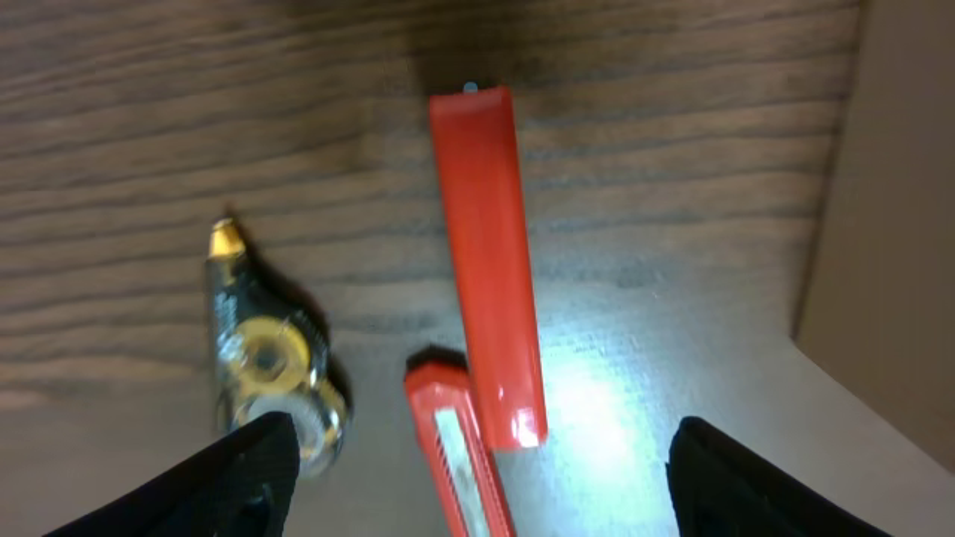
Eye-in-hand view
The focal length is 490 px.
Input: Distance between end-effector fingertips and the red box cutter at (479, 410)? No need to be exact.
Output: The fingertips are 2 in from the red box cutter at (479, 410).
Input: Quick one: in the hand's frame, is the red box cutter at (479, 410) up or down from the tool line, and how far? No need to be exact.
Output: The gripper's vertical error to the red box cutter at (479, 410), expressed in its own frame, is 1 in down.
